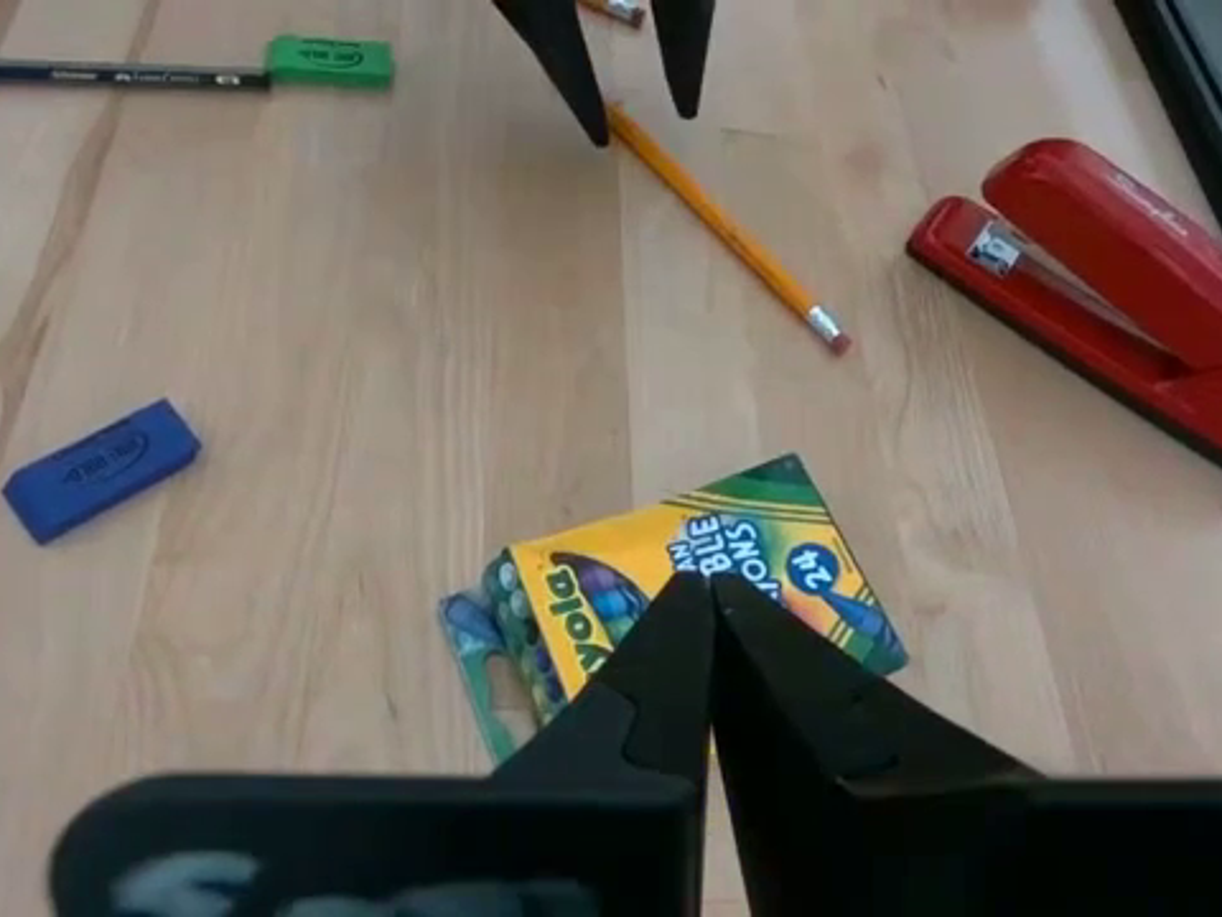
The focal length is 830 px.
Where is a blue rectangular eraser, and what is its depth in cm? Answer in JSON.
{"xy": [141, 449], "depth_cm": 24.3}
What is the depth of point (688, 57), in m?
0.325
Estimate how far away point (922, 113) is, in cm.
39.5
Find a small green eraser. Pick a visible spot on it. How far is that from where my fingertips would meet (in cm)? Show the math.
Where the fingertips would meet: at (705, 601), depth ≈ 10.9 cm
Small green eraser: at (309, 62), depth ≈ 32.6 cm
Ahead = object depth - fingertip depth = 32.6 - 10.9 = 21.7 cm
Right of the fingertips ≈ -13.6 cm
Down from the fingertips ≈ -17.7 cm
Straight-line distance = √(ahead² + right² + down²) = √(21.7² + (-13.6)² + (-17.7)²) = 31.1 cm
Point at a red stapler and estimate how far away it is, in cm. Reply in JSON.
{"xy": [1095, 268], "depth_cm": 30.6}
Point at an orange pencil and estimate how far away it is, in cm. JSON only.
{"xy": [813, 314], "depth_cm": 31.8}
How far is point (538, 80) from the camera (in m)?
0.356
